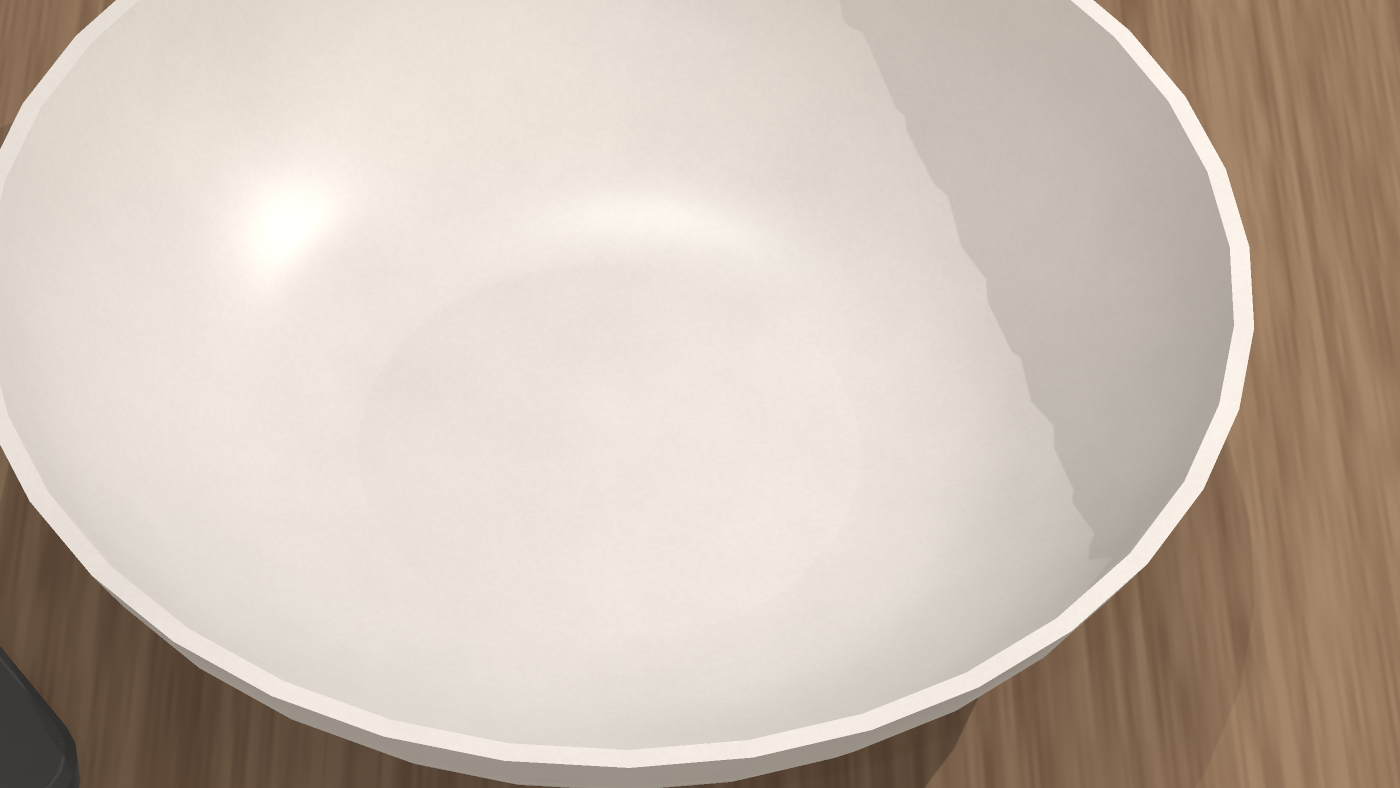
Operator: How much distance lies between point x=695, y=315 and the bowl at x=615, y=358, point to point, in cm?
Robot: 1.6 cm.
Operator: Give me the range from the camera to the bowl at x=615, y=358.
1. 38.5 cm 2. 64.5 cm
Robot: 2
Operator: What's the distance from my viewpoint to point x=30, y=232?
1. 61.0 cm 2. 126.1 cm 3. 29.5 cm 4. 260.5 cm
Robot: 1
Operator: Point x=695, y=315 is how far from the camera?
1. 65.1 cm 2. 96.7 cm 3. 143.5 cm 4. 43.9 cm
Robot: 1
